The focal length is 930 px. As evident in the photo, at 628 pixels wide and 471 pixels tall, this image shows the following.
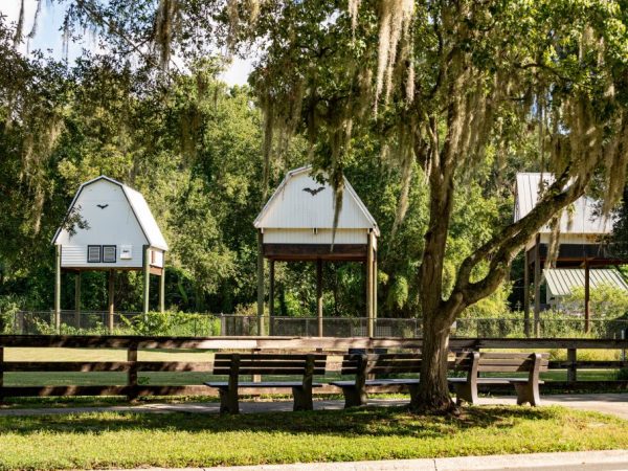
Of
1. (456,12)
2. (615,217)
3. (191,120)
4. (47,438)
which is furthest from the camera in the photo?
(615,217)

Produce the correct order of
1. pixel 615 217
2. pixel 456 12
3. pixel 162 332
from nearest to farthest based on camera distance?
pixel 456 12 → pixel 615 217 → pixel 162 332

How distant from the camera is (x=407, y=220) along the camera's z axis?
50.2 m

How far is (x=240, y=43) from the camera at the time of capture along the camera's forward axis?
48.3 ft

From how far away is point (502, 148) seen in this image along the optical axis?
55.0 feet

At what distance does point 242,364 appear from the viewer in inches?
534

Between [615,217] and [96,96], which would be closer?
[96,96]

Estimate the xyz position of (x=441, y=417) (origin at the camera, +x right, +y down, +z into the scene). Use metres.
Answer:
(1.80, 2.57, 13.12)

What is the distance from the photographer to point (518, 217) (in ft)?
133

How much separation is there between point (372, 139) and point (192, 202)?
48911 millimetres

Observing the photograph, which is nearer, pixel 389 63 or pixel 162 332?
pixel 389 63

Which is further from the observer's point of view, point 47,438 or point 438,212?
point 438,212

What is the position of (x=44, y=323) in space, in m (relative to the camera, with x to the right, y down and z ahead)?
(-12.97, 4.26, 44.72)

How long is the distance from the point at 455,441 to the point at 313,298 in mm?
53954

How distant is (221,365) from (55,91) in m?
6.69

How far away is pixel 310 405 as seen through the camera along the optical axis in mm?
13992

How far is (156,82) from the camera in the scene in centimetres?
1689

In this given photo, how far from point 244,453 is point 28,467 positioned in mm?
2215

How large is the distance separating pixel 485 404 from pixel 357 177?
38278mm

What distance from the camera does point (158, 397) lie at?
17.1 meters

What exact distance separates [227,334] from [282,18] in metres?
28.9

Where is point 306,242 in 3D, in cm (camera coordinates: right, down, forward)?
(-32, 28, 3800)

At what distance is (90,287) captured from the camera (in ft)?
215
